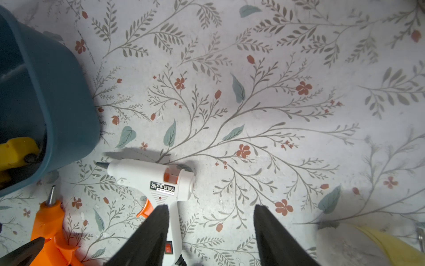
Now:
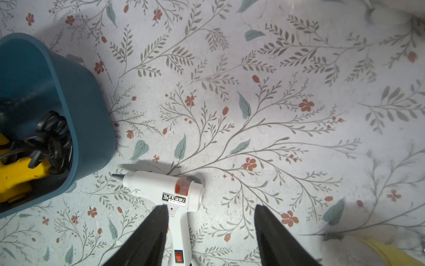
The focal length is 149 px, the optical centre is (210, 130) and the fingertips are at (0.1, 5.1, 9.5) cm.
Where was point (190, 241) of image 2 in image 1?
[180, 231]
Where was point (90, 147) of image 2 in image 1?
[68, 131]
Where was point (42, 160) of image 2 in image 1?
[16, 147]
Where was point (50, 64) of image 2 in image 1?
[18, 38]
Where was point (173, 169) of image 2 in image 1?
[162, 156]
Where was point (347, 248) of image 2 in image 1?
[342, 236]
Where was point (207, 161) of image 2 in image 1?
[198, 148]
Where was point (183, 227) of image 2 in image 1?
[173, 217]
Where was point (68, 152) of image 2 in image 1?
[45, 139]
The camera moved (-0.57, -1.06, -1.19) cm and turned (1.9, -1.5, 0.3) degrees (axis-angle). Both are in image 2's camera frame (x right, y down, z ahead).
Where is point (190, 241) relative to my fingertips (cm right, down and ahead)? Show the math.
Same point in image 1: (180, 231)
Lens distortion: small
Without the rotation = (180, 231) rotated by (-1.9, 1.5, -0.3) degrees = (184, 238)
Shift in x = 184 - 190 = -6 px, too small to triangulate
Estimated depth ≈ 19.6 cm
Right of the camera ≈ -2.7 cm
Down from the camera ≈ 13.6 cm
Offset = (right, down, depth) - fingertips = (-2.7, 13.6, 19.6) - (0.1, 5.1, 9.5) = (-2.8, 8.5, 10.1) cm
Between the fingers? no
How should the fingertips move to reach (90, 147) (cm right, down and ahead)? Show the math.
Same point in image 1: (68, 131)
Lens distortion: small
Without the rotation = (68, 131) rotated by (-1.9, 1.5, -0.3) degrees = (75, 137)
Shift in x = 75 - 90 = -15 px
Pixels from centre = 75 - 210 = -135 px
Depth = (focal length * move right - pixels from centre * move ahead) / shift = (149 * (-0.57) - (-135) * (-1.19)) / (-15) = (-84.93 - 160.65) / (-15) = -245.58 / (-15) = 16.4 cm
Right of the camera = (x - centre x) * depth / focal length = (90 - 210) * 16.4 / 149 = -13.2 cm
Down from the camera = (y - centre y) * depth / focal length = (147 - 130) * 16.4 / 149 = 1.9 cm
Offset = (right, down, depth) - fingertips = (-13.2, 1.9, 16.4) - (0.1, 5.1, 9.5) = (-13.3, -3.2, 6.9) cm
Between the fingers? no
